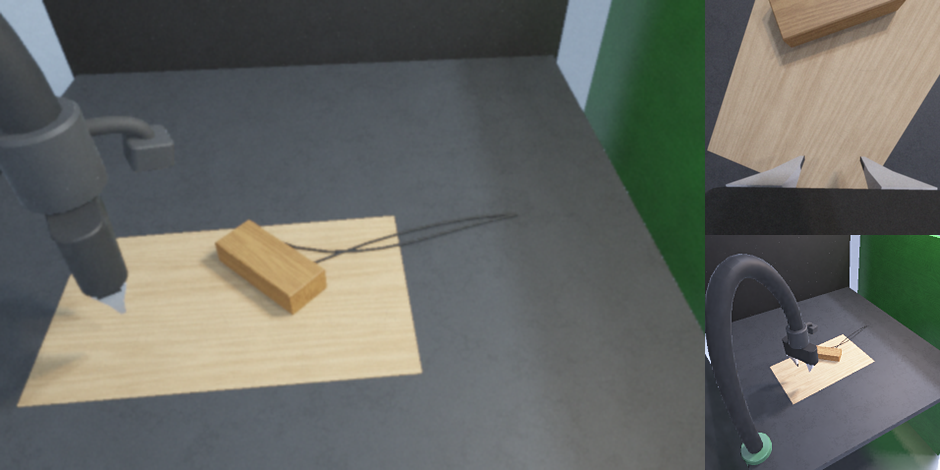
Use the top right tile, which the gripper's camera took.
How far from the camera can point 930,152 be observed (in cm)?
18.7

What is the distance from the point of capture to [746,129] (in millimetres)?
200

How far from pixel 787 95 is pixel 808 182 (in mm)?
125

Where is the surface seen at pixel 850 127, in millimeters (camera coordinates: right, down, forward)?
(37, 13, 188)

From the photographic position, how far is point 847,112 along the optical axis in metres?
0.18

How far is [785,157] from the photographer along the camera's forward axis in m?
0.20

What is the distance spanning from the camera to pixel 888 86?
173 millimetres

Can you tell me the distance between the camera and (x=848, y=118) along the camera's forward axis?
186 mm

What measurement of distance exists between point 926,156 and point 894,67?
0.13m

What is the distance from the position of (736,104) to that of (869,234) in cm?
19.9

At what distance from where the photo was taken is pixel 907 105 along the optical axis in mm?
176

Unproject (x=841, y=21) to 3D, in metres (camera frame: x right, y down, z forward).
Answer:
(0.019, -0.093, 0.141)

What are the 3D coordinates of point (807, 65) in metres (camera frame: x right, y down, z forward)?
(-0.018, -0.062, 0.176)

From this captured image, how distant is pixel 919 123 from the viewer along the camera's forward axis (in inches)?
7.10

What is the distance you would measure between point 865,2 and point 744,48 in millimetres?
140

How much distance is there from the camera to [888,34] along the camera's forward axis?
0.16 meters

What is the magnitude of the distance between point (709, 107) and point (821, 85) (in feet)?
0.48
